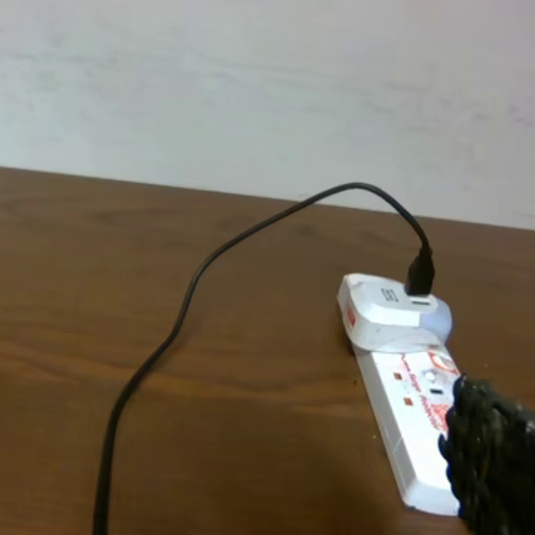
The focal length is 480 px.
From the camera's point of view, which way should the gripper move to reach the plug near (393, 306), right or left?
Right
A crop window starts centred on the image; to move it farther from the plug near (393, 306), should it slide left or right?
Left
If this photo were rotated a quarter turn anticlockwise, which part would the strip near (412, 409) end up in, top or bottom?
Top
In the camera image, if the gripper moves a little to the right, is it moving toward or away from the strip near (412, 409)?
Toward
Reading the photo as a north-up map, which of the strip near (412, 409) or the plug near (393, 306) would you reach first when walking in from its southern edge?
The strip
